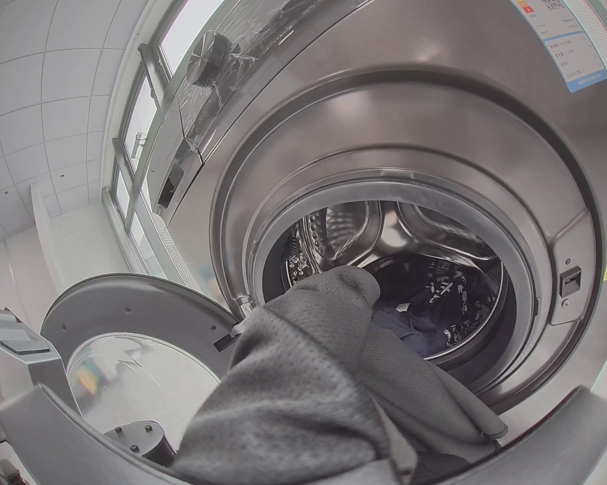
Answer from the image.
How far is the spot at pixel (x=306, y=91) from where the picture was taken, in centimetres? 12.2cm
Estimate depth: the drum near (x=365, y=231). Give it in centimetres. 44.7cm
depth of the spot at pixel (x=294, y=164)
Give it in centimetres. 16.4cm
What is the Euclidean distance between the spot at pixel (x=235, y=130) and the drum near (x=365, y=231), in centimetres? 36.2cm
Let me know the depth of the spot at pixel (x=209, y=212). Give it in centimetres. 23.9cm
